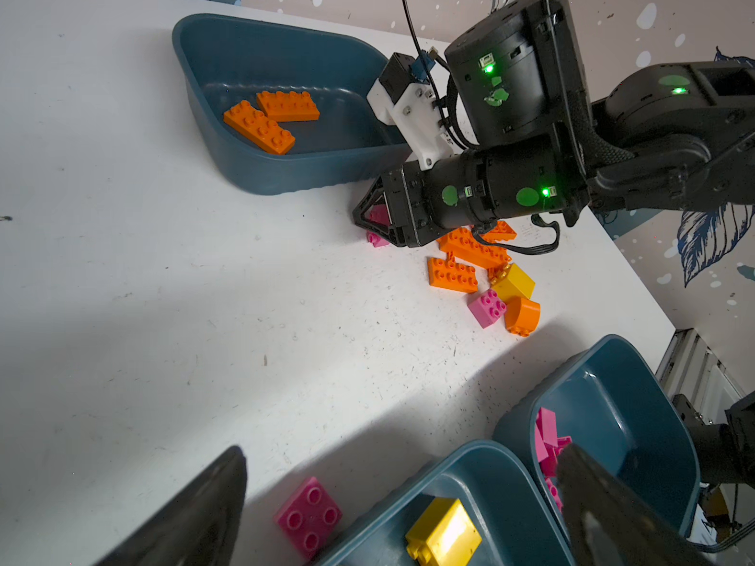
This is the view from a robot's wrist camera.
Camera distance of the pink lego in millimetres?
Approx. 210 mm
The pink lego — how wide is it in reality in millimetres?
Approx. 34 mm
